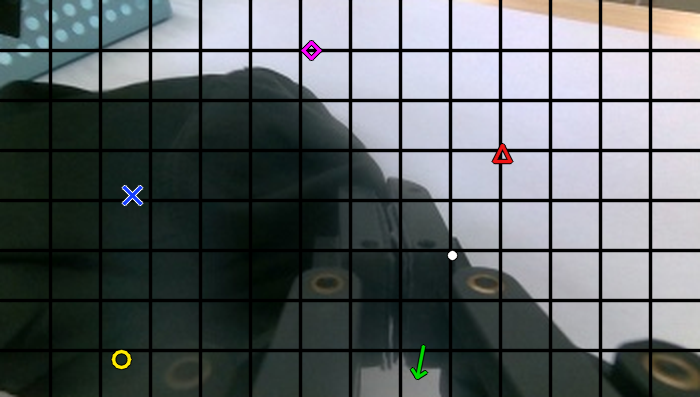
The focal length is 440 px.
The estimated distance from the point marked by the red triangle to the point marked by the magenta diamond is 175 millimetres.
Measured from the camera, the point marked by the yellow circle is 128 millimetres away.
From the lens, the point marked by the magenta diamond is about 332 millimetres away.
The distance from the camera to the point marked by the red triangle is 228 millimetres.
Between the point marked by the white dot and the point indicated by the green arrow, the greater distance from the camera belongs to the point indicated by the green arrow.
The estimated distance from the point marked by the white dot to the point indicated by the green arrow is 88 millimetres.
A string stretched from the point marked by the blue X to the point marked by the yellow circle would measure 56 millimetres.
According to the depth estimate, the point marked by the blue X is 153 millimetres from the camera.
